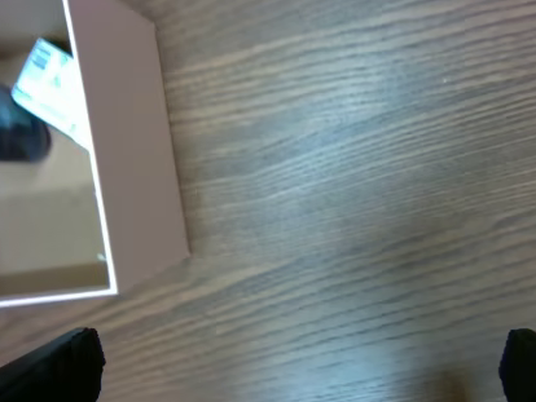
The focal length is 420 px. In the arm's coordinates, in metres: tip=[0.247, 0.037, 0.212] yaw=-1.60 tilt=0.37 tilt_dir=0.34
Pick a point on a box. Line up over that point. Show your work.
Box: pixel (12, 234)
Where the gripper would land: (338, 223)
Offset right in the picture ≈ -0.280 m
Offset up in the picture ≈ -0.018 m
Picture right, in the arm's axes = (cos(yaw), sin(yaw)) = (cos(-1.60), sin(-1.60)) = (-0.029, -1.000)
Picture up, in the arm's axes = (-sin(yaw), cos(yaw)) = (1.000, -0.029)
Move = offset right · picture right + offset up · picture up = -0.280 · (-0.029, -1.000) + (-0.018) · (1.000, -0.029) = (-0.010, 0.281) m
New position = tip + move = (0.247, 0.037) + (-0.010, 0.281) = (0.237, 0.318) m
Length of the move = √((-0.010)² + 0.281²) = 0.281 m
Lined up already (within 0.02 m)? 0.281 ≥ 0.02, so no
